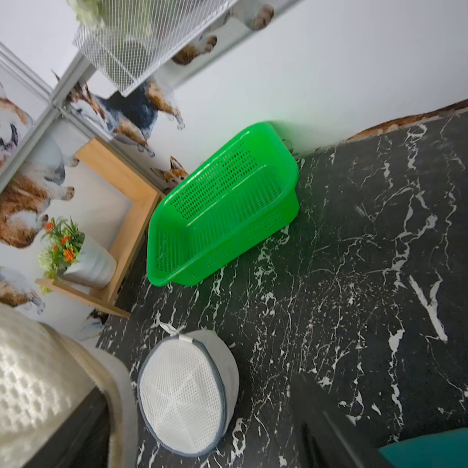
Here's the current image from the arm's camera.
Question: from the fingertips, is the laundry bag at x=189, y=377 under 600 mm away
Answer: Yes.

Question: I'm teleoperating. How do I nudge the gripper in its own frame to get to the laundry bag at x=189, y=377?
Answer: Left: 31 mm; down: 261 mm; forward: 200 mm.

